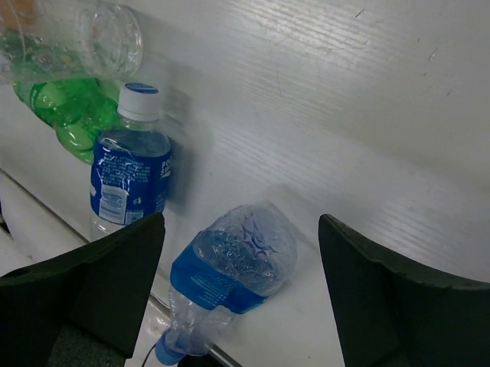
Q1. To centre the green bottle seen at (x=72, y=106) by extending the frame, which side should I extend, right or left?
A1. left

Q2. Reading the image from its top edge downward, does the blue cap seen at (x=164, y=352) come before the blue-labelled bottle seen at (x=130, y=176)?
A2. no

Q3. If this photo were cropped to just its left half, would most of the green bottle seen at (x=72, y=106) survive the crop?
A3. yes

